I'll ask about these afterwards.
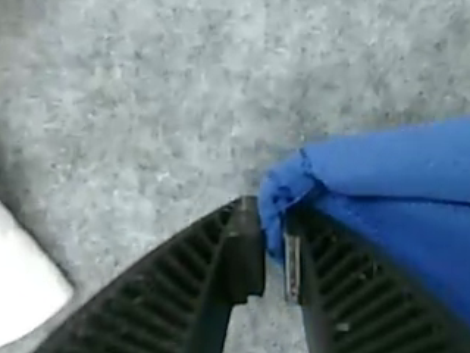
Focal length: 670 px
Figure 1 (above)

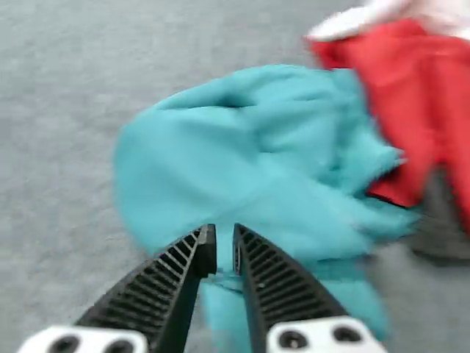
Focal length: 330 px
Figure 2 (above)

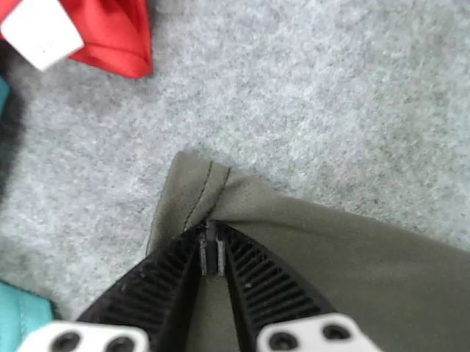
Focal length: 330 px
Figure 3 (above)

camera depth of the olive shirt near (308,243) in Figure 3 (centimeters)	12.4
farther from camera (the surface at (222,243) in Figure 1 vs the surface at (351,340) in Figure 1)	surface at (222,243) in Figure 1
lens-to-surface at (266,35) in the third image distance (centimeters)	11.5
